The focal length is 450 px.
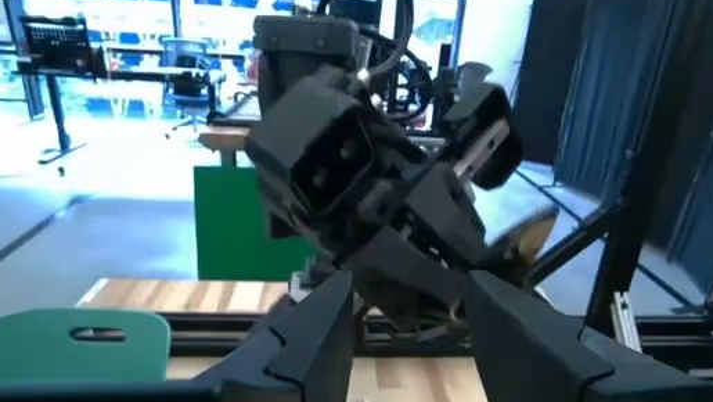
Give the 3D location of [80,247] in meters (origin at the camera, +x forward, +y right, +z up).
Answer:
(2.488, -1.511, -0.257)

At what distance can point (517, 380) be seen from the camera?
0.252 feet

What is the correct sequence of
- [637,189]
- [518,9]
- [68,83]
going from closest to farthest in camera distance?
[637,189] < [68,83] < [518,9]

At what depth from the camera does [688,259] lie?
264.4 centimetres

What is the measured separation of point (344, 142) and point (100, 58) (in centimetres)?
407.9

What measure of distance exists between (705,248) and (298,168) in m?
3.139

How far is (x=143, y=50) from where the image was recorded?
416.9 cm

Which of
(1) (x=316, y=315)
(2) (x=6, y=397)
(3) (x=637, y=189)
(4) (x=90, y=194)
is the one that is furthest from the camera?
(4) (x=90, y=194)

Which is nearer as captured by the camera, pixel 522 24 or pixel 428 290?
pixel 428 290

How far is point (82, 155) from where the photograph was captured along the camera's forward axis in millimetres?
3943

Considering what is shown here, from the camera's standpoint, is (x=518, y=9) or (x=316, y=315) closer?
(x=316, y=315)

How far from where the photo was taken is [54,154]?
12.423 feet

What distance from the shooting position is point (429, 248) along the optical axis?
20.5 cm

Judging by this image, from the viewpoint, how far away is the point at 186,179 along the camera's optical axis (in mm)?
3576

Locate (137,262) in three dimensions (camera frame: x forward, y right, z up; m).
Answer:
(2.382, -1.150, -0.326)

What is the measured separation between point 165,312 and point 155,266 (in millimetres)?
1872

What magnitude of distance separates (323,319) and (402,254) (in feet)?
0.395

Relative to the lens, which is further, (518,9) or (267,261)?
(518,9)

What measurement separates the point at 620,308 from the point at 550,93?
403.1 cm

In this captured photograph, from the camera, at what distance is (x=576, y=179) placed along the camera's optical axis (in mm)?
3801

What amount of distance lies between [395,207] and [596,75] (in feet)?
13.170

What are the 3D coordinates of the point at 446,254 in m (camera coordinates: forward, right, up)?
(0.199, 0.040, -0.024)

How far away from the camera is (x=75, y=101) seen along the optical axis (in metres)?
4.104
